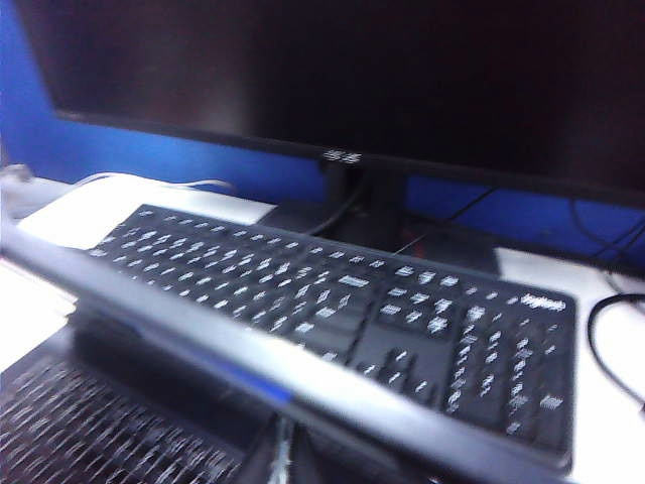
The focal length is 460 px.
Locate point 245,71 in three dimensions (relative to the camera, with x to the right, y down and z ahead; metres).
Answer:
(-0.063, -0.128, 0.348)

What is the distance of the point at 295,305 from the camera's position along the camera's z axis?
1.250 ft

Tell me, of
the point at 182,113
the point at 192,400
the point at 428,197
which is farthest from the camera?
the point at 428,197

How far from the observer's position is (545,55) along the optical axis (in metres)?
0.26

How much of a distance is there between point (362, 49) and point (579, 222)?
11.71 inches

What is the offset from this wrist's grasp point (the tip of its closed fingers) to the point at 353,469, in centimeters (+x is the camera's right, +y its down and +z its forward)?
(2.4, 9.9, 17.8)

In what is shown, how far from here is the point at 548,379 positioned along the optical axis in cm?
31.6

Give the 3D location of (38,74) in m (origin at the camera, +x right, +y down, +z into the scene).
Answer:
(-0.279, -0.161, 0.443)

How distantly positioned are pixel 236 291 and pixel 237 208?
0.20 metres

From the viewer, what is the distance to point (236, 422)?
0.30 metres

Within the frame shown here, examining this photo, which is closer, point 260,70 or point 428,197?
point 260,70

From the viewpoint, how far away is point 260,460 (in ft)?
0.27

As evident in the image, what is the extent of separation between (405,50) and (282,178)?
0.946 feet

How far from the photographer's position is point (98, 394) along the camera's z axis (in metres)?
0.33

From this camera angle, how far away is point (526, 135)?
292 mm

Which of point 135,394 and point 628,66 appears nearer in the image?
point 628,66

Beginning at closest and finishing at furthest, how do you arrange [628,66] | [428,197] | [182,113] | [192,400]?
[628,66] → [192,400] → [182,113] → [428,197]

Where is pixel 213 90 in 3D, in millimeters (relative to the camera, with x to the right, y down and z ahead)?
(-93, -121, 370)

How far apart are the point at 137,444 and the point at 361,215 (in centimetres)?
25.2

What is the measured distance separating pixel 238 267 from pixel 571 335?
27.8 centimetres

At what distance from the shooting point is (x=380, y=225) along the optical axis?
16.75 inches

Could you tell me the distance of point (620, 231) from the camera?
1.477ft

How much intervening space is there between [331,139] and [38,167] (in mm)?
612

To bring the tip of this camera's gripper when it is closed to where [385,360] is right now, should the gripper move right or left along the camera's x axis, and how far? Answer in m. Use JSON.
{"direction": "right", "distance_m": 0.051}

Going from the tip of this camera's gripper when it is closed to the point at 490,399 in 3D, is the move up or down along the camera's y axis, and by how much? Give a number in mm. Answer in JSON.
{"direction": "down", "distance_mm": 69}

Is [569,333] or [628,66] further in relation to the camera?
[569,333]

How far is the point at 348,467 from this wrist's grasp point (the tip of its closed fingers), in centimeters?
20.5
